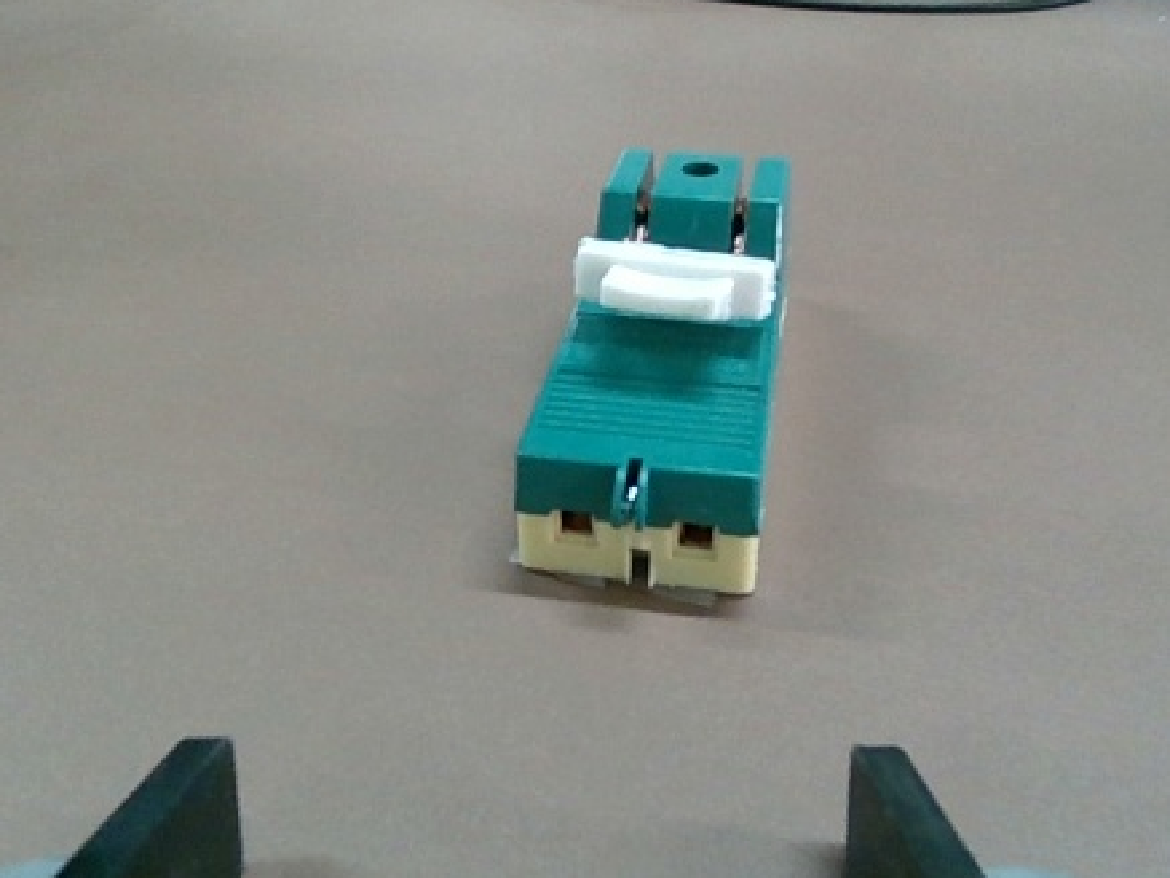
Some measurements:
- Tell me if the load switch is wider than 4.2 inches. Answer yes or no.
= no
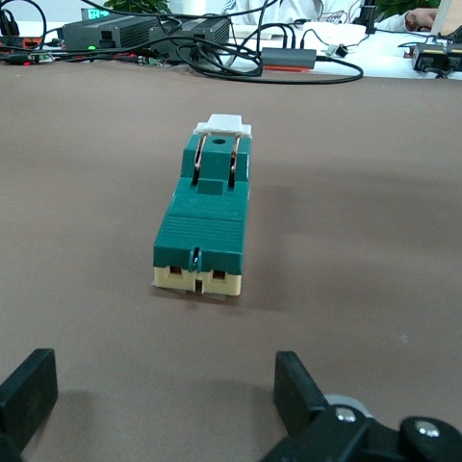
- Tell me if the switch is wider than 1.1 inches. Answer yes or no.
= yes
